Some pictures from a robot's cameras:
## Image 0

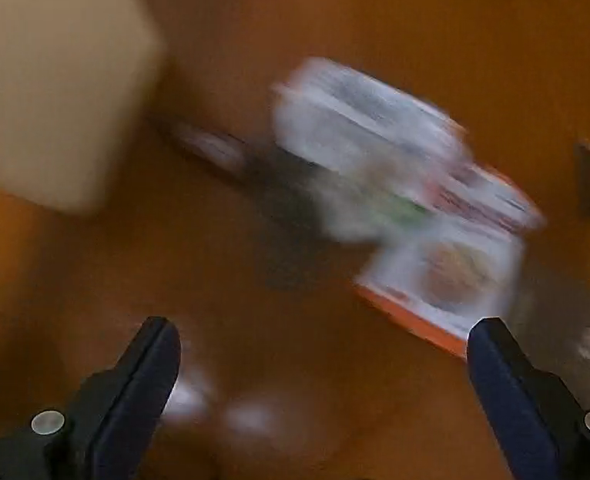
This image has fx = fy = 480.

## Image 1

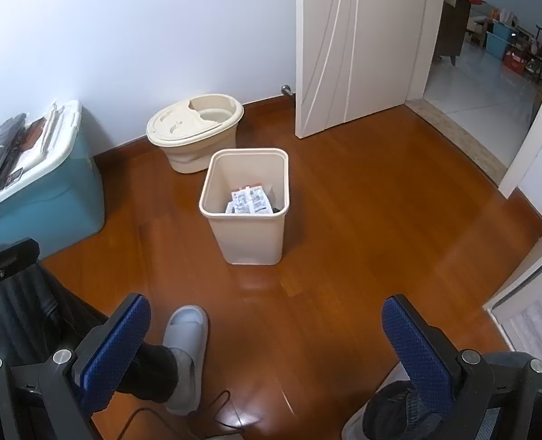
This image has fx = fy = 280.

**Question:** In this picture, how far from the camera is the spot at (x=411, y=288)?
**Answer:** The camera is 73 centimetres from the spot at (x=411, y=288).

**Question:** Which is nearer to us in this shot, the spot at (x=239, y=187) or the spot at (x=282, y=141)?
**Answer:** It's the spot at (x=239, y=187).

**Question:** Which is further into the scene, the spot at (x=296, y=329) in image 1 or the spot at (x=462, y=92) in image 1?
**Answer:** The spot at (x=462, y=92) in image 1.

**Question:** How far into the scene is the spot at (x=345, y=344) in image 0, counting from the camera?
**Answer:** The depth is 34 centimetres.

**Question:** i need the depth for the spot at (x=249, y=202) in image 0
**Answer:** 37 centimetres, roughly.

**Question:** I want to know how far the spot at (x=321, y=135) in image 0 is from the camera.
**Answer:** The depth is 37 centimetres.

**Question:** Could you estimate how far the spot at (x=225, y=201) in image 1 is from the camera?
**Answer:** 80 centimetres from the camera.

